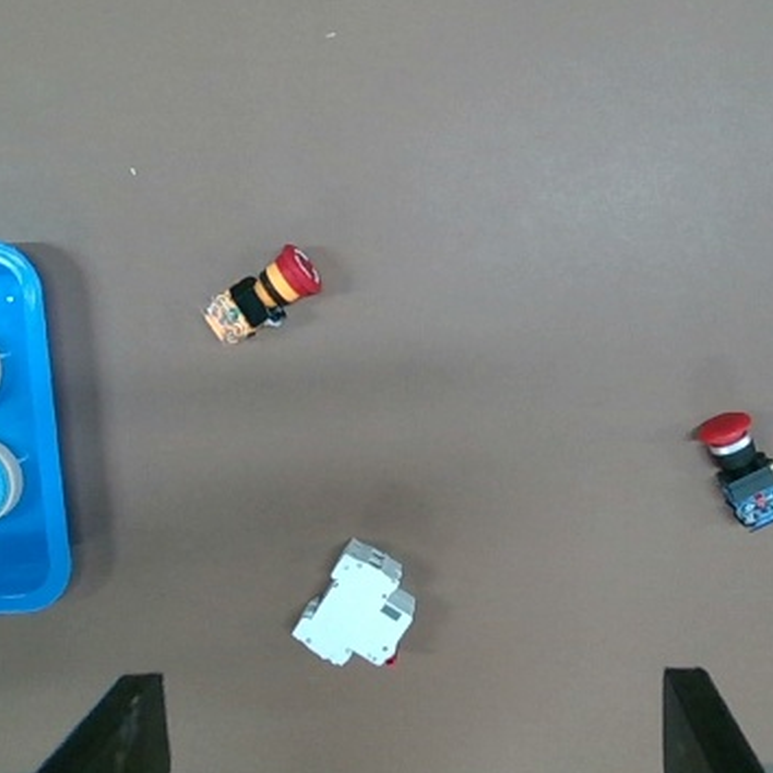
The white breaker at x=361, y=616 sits 44.8 cm from the gripper's fingertips.
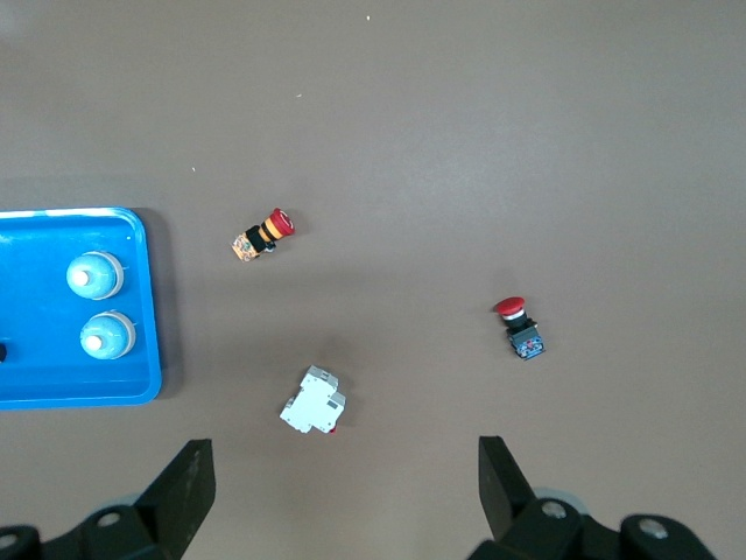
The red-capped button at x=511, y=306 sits 44.8 cm from the gripper's fingertips.
